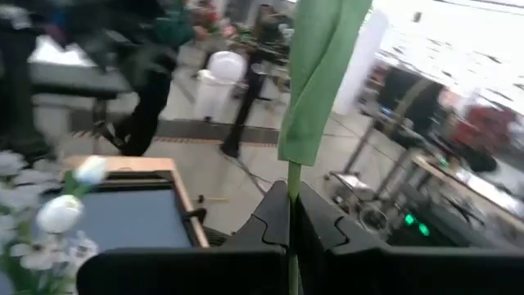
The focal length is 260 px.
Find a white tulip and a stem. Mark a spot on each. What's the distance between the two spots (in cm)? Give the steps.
White tulip: pixel (59, 215), depth ≈ 28.6 cm
Stem: pixel (293, 170), depth ≈ 9.6 cm
Offset across the image ≈ 24.5 cm
Depth offset = 28.6 - 9.6 = 19.0 cm
Distance = √(offset across the image² + depth offset²) = √(24.5² + 19.0²) = 31.0 cm
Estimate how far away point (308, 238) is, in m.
0.08
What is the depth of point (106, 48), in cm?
32.0
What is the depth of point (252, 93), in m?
2.78
